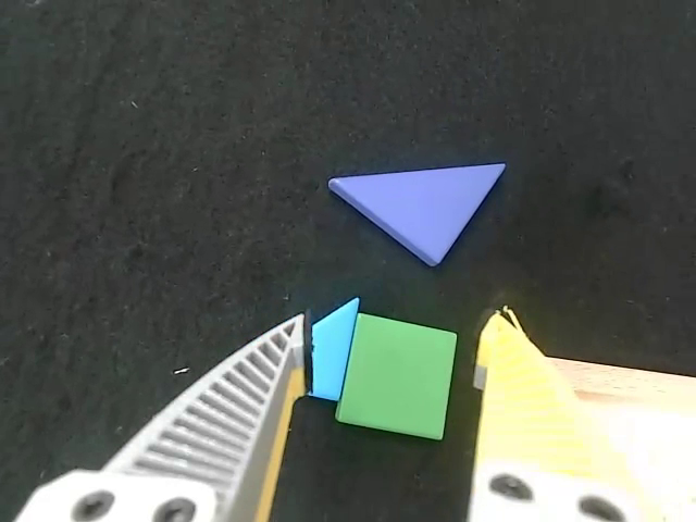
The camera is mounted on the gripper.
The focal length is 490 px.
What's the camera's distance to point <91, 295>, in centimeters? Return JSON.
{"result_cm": 15.7}
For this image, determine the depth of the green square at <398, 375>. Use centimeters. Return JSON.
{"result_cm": 15.8}
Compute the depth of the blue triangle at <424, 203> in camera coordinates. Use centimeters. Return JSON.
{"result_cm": 17.2}
